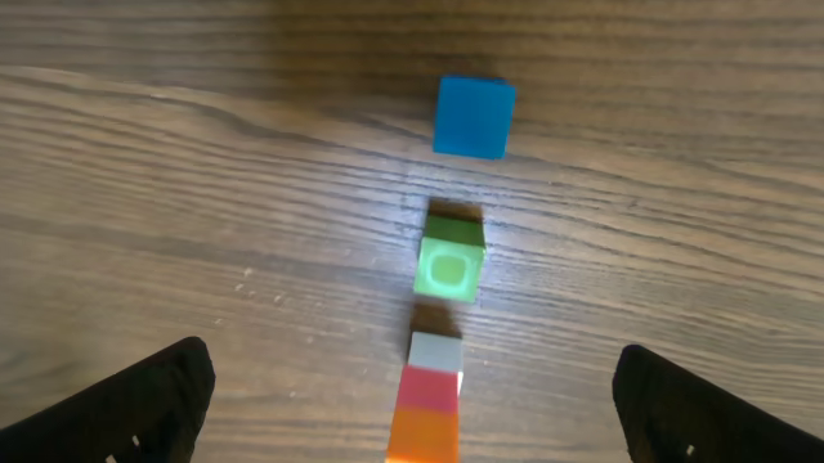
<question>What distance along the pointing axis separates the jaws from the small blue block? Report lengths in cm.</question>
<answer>7.7</answer>
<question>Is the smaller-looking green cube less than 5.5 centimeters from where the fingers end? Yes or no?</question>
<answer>no</answer>
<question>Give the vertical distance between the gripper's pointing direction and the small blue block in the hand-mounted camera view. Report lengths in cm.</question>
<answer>up 4.6</answer>
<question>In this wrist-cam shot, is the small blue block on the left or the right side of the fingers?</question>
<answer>right</answer>
